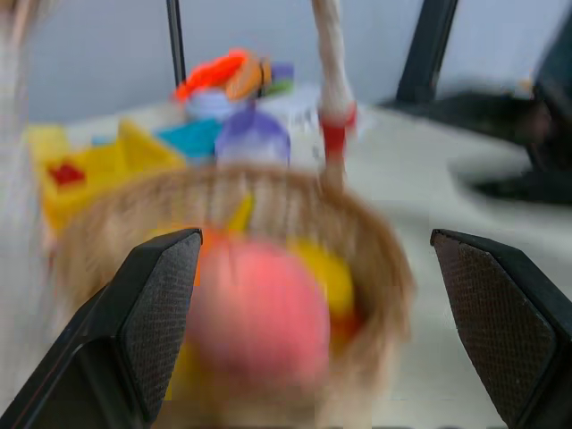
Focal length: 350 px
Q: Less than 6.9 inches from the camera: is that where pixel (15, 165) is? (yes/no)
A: Yes
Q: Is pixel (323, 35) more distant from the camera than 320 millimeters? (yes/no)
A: No
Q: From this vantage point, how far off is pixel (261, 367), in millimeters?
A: It's about 138 millimeters away.
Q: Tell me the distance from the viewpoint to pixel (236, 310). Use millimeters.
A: 148 millimeters from the camera.
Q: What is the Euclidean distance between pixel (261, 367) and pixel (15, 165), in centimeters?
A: Around 10.8 centimeters.
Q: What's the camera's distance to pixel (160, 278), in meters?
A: Approximately 0.073 meters.
